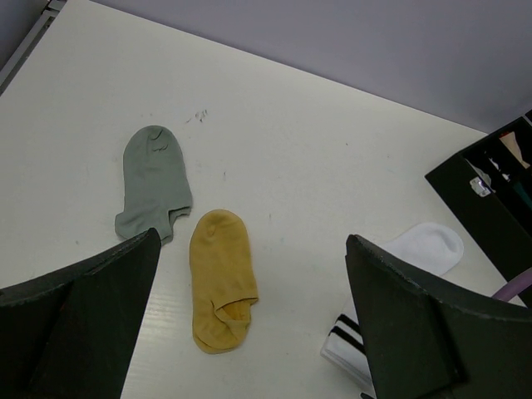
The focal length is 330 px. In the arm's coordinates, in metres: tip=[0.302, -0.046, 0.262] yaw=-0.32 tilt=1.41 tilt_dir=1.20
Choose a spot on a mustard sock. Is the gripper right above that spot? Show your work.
Mustard sock: at (224, 286)
Where the gripper would land: (189, 325)
Offset right in the image ≈ 0.034 m
Offset up in the image ≈ 0.044 m
Image right, in the arm's axes = (cos(yaw), sin(yaw)) = (cos(-0.32), sin(-0.32)) = (0.949, -0.315)
Image up, in the arm's axes = (-sin(yaw), cos(yaw)) = (0.315, 0.949)
Move = offset right × image right + offset up × image up = 0.034 × (0.949, -0.315) + 0.044 × (0.315, 0.949) = (0.046, 0.031) m
Goal = tip + move = (0.302, -0.046) + (0.046, 0.031) = (0.348, -0.015) m
Distance to move = √(0.046² + 0.031²) = 0.055 m
Lined up (within 0.02 m)? 0.055 ≥ 0.02, so no
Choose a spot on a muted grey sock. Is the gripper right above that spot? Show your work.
Muted grey sock: at (158, 197)
Where the gripper would land: (189, 325)
Offset right in the image ≈ -0.057 m
Offset up in the image ≈ 0.144 m
Image right, in the arm's axes = (cos(yaw), sin(yaw)) = (cos(-0.32), sin(-0.32)) = (0.949, -0.315)
Image up, in the arm's axes = (-sin(yaw), cos(yaw)) = (0.315, 0.949)
Move = offset right × image right + offset up × image up = -0.057 × (0.949, -0.315) + 0.144 × (0.315, 0.949) = (-0.009, 0.155) m
Goal = tip + move = (0.302, -0.046) + (-0.009, 0.155) = (0.293, 0.109) m
Distance to move = √((-0.009)² + 0.155²) = 0.155 m
Lined up (within 0.02 m)? 0.155 ≥ 0.02, so no
